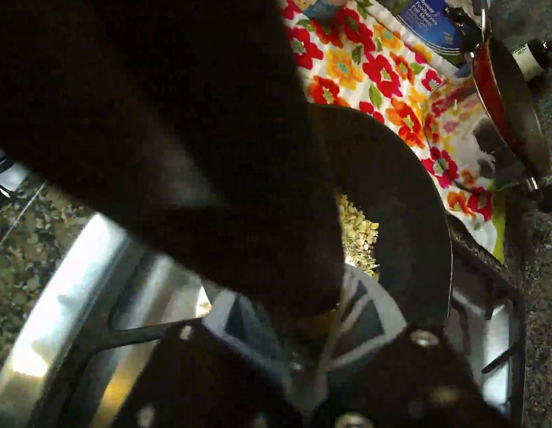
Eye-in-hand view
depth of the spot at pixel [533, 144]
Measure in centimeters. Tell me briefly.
The camera sees the spot at pixel [533, 144] at a depth of 39.3 cm.
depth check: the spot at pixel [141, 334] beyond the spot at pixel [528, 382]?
no
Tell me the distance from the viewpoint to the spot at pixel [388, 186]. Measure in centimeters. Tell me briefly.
The spot at pixel [388, 186] appears at a camera distance of 24.2 cm.
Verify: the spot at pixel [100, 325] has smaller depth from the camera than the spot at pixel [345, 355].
no
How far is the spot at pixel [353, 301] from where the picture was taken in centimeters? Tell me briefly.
The camera sees the spot at pixel [353, 301] at a depth of 9.3 cm.
